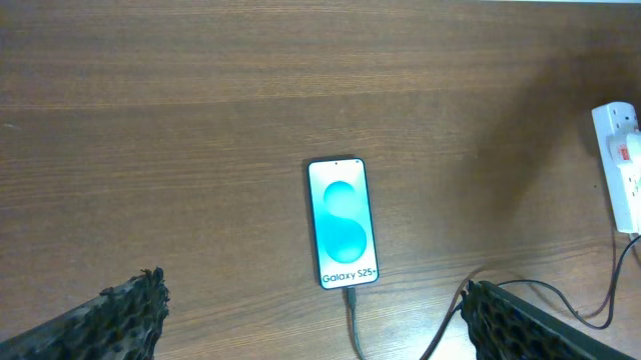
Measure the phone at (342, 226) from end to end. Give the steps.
Actual span ~ 15.7 cm
Edges: (334, 160), (350, 285)
Apparent span = sqrt((350 - 334)**2 + (285 - 160)**2) = 126 px
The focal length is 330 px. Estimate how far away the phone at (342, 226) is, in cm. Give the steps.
Depth = focal length * actual span / apparent span = 330 * 15.7 / 126 = 41.1 cm
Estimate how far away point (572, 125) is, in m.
0.522
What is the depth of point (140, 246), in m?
0.362
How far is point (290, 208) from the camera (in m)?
0.405
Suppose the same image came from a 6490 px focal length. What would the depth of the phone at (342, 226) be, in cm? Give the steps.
Depth = focal length * actual span / apparent span = 6490 * 15.7 / 126 = 808.7 cm
